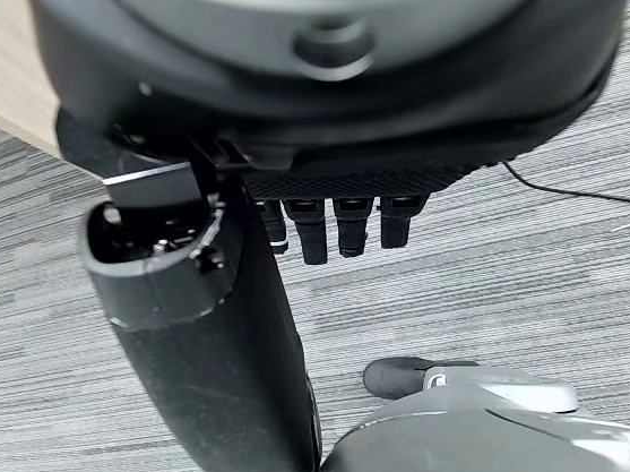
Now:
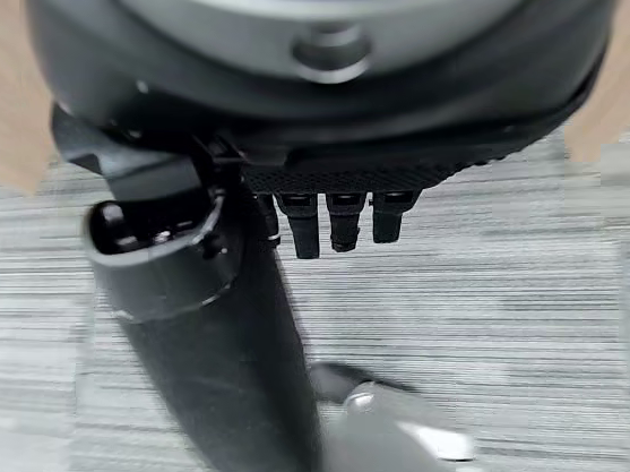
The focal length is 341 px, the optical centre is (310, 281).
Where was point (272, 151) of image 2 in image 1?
on the gripper
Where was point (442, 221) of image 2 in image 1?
hidden
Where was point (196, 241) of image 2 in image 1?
moved
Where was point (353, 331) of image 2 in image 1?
hidden
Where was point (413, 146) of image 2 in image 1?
on the gripper
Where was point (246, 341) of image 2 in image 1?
on the gripper
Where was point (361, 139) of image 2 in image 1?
on the gripper
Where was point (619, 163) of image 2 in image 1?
hidden
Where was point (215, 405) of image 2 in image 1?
on the gripper
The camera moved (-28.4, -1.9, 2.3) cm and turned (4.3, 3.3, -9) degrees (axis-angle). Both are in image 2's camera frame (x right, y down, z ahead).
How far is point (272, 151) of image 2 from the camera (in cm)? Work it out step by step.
Same point in image 1: it moves with the camera, so can't triangulate
Depth ≈ 6.3 cm
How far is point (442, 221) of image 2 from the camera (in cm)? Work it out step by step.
Same point in image 1: hidden, so can't triangulate
Depth ≈ 63.4 cm
